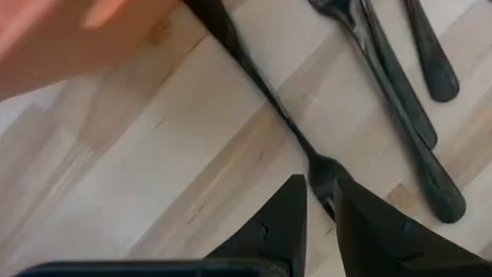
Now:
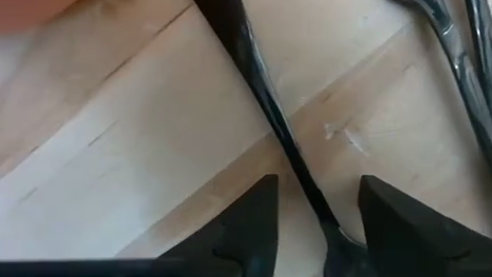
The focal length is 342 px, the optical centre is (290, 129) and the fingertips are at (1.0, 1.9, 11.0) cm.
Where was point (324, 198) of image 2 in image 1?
[303, 134]
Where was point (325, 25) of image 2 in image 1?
[289, 36]
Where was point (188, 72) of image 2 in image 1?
[211, 73]
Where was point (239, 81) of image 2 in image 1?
[242, 73]
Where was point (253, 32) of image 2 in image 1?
[247, 45]
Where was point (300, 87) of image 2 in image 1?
[279, 73]
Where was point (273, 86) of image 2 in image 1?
[263, 74]
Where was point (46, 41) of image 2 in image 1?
[119, 67]
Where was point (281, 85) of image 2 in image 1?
[268, 73]
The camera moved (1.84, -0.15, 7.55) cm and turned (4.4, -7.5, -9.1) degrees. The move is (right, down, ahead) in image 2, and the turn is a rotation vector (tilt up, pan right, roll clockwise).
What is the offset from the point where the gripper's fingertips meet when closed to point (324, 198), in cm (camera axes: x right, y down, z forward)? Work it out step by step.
In image 1: (303, 134)
Lens distortion: small
With the camera's turn undone = (303, 134) rotated by (-4.4, 7.5, 9.1) degrees = (345, 166)
Disparity in y = 166 − 198 = -32 px
Pixels from centre = 166 − 129 = 37 px
Depth = (focal length × move down − pixels from centre × move ahead) / disparity = (342 × (-0.15) − 37 × 7.55) / (-32) = (-51.3 − 279.35) / (-32) = -330.65 / (-32) = 10.3 cm
Right of the camera = (x − centre x) × depth / focal length = (324 − 290) × 10.3 / 342 = 1.0 cm
Down from the camera = (y − centre y) × depth / focal length = (198 − 129) × 10.3 / 342 = 2.1 cm
From the fingertips = (right, down, depth) − fingertips = (1.0, 2.1, 10.3) − (1.0, 1.9, 11.0) = (0.0, 0.2, -0.7) cm
Between the fingers? yes
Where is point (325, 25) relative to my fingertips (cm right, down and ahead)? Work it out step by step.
In image 1: (289, 36)
Lens distortion: small
With the camera's turn undone = (289, 36) rotated by (-4.4, 7.5, 9.1) degrees = (346, 67)
Disparity in y = 67 − 25 = 42 px
Pixels from centre = 67 − 129 = -62 px
Depth = (focal length × move down − pixels from centre × move ahead) / disparity = (342 × (-0.15) − (-62) × 7.55) / 42 = (-51.3 − (-468.1)) / 42 = 416.8 / 42 = 9.9 cm
Right of the camera = (x − centre x) × depth / focal length = (325 − 290) × 9.9 / 342 = 1.0 cm
Down from the camera = (y − centre y) × depth / focal length = (25 − 129) × 9.9 / 342 = -3.0 cm
From the fingertips = (right, down, depth) − fingertips = (1.0, -3.0, 9.9) − (1.0, 1.9, 11.0) = (0.0, -4.9, -1.1) cm
Between the fingers? no
